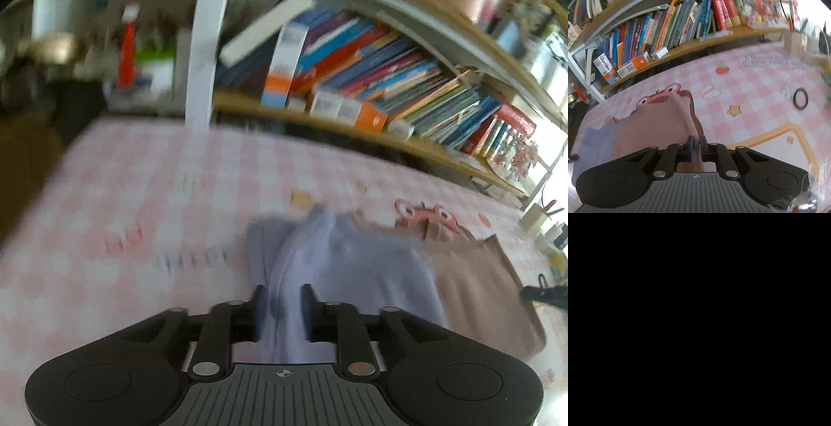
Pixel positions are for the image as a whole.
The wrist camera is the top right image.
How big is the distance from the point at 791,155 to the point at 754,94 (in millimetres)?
133

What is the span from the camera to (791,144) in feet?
0.435

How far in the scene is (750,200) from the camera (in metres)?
0.035

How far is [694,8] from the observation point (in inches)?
12.98

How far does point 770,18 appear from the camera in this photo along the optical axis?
1.003ft

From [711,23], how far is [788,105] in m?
0.397

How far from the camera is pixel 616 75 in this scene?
0.455 meters

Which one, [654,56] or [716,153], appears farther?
[654,56]

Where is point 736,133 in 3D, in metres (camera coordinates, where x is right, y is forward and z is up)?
(0.064, 0.180, -0.039)

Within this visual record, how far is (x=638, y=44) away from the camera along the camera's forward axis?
39.9 cm

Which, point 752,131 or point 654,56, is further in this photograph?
point 654,56

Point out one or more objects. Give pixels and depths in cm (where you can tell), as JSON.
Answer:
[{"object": "pink checked table", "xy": [757, 101], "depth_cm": 20.4}, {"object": "bookshelf", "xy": [683, 47], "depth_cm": 40.7}, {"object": "brown cloth", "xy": [653, 128]}]

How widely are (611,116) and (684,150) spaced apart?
375 millimetres

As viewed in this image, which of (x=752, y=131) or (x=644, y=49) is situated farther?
(x=644, y=49)

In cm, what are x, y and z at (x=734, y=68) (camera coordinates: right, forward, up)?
(9.8, 28.9, 10.0)

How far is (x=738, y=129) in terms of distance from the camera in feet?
0.602

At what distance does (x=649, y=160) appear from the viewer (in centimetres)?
6.8

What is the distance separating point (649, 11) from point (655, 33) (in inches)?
4.25
